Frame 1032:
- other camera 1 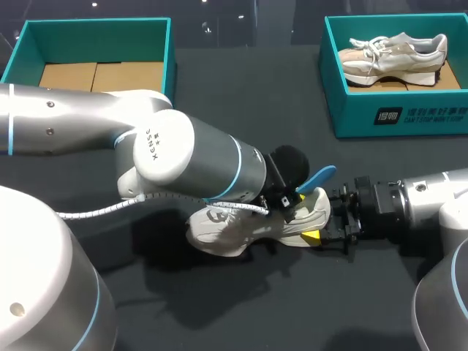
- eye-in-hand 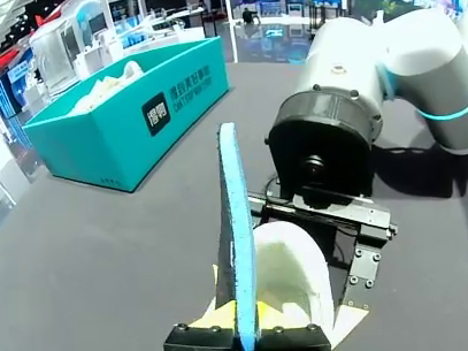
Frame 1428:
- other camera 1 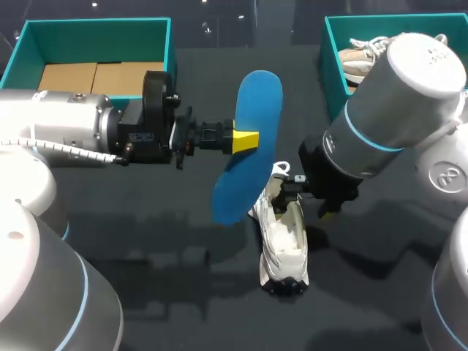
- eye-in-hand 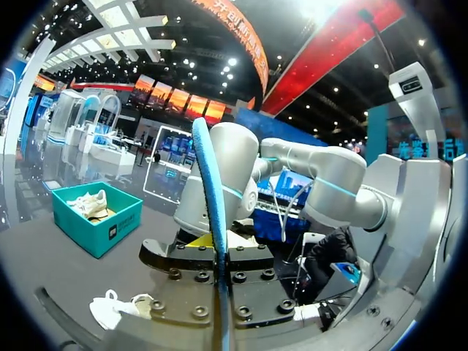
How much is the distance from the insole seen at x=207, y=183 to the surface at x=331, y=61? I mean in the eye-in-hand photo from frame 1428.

Roughly 399.7 centimeters.

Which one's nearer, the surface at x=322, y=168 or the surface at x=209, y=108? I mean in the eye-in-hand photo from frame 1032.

That would be the surface at x=322, y=168.

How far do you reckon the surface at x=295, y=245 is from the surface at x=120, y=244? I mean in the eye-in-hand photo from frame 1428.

I'd say 252.1 centimeters.

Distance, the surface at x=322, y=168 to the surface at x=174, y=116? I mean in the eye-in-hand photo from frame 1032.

approx 32.1 centimeters

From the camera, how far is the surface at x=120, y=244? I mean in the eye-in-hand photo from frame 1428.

The depth is 46.8 centimeters.

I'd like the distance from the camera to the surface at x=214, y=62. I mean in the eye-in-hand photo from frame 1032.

Maybe 49.3 centimeters.

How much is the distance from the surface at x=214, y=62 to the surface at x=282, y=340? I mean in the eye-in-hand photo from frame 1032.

Close to 52.5 centimeters.

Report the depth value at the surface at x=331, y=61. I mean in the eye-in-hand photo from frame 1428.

Somewhere near 215.3 centimeters.

